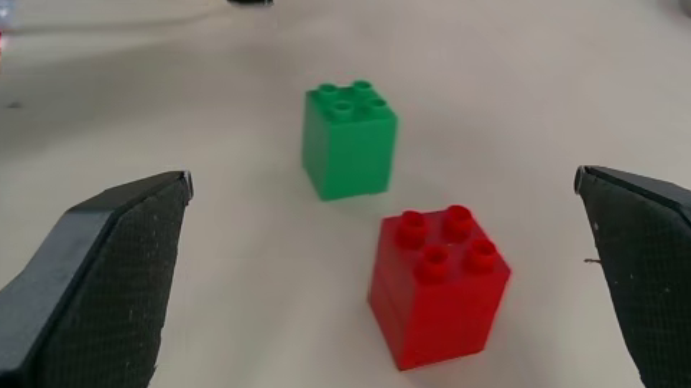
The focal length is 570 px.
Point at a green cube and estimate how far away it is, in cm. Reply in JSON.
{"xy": [351, 125], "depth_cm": 23.7}
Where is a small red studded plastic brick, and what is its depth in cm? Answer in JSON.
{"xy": [441, 276], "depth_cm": 16.4}
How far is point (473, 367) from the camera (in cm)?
19.1
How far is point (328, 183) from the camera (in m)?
0.25
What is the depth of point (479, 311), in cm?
17.8
